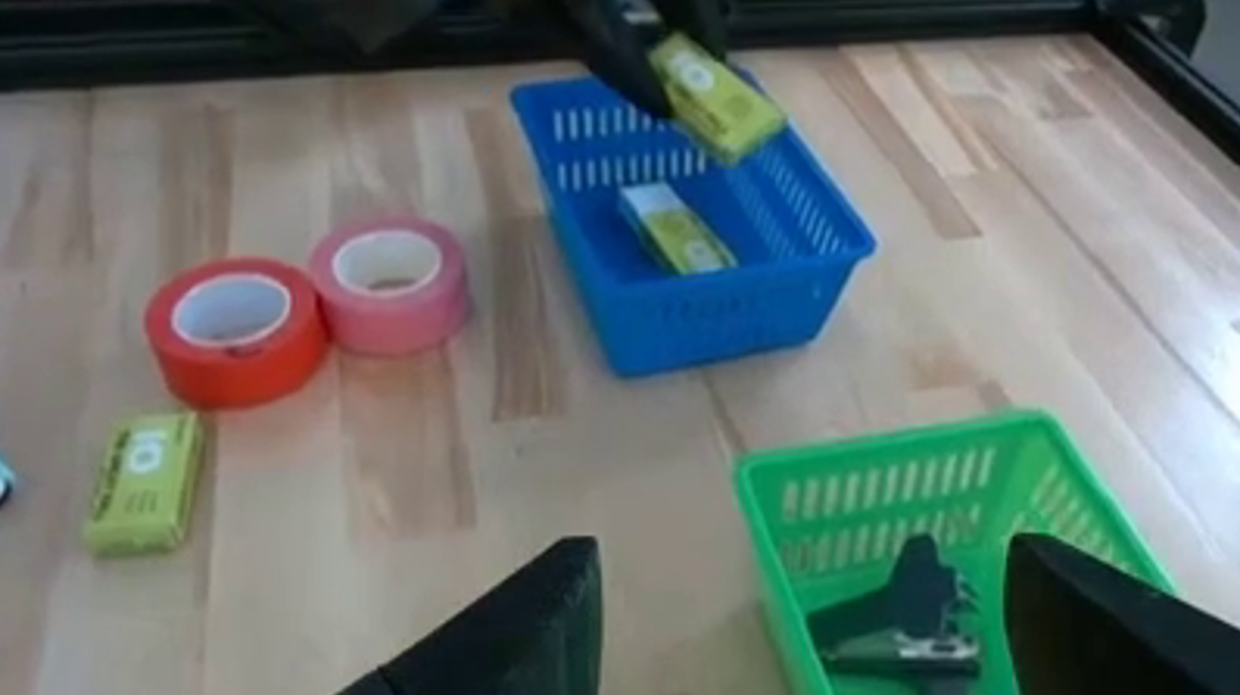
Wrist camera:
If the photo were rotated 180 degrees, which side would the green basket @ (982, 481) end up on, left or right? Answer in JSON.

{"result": "left"}

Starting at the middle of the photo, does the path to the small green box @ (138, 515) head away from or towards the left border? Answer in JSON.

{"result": "towards"}

